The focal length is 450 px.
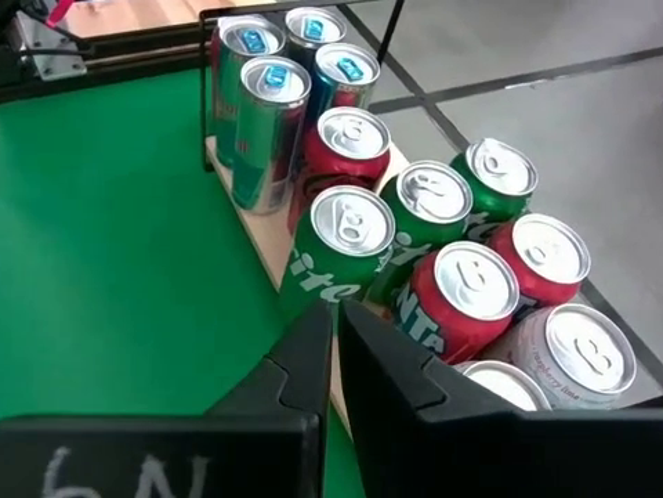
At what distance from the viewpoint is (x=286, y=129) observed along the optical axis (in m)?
0.34

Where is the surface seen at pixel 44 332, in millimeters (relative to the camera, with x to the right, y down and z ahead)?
(-241, 70, 360)

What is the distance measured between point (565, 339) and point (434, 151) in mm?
1621

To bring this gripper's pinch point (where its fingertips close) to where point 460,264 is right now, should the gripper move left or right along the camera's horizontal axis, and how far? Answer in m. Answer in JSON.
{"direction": "right", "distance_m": 0.077}

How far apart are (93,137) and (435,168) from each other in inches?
14.85

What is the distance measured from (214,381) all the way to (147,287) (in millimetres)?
108

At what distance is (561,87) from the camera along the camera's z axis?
228.3 centimetres

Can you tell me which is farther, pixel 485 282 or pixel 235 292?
pixel 235 292

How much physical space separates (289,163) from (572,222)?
5.564 ft

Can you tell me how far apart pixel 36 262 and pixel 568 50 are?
9.351 ft

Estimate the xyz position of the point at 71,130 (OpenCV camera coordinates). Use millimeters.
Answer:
(-289, -131, 476)

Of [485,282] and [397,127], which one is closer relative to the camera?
[485,282]

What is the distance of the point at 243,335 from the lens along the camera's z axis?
400 mm

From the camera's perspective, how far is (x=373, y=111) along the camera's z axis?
6.131 ft

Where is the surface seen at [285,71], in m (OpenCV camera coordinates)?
(-0.035, -0.132, 0.331)

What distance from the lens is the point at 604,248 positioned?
173.7 cm

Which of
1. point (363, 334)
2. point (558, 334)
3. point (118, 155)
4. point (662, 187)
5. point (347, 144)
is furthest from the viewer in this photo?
point (662, 187)

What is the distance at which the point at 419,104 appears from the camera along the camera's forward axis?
195.9cm

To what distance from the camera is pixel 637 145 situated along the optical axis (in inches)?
85.02

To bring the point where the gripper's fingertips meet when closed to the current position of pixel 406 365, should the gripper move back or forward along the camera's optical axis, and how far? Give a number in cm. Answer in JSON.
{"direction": "back", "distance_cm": 3.7}

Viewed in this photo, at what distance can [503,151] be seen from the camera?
1.139 feet

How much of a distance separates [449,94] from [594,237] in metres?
0.84

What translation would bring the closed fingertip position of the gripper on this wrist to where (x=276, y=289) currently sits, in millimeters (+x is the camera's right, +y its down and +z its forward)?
(-52, 19, 292)

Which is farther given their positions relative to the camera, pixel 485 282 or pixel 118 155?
pixel 118 155

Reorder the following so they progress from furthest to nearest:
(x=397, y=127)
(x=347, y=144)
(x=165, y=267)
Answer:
(x=397, y=127), (x=165, y=267), (x=347, y=144)

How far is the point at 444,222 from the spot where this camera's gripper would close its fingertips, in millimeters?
203

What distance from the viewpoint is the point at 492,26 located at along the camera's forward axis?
8.116 feet
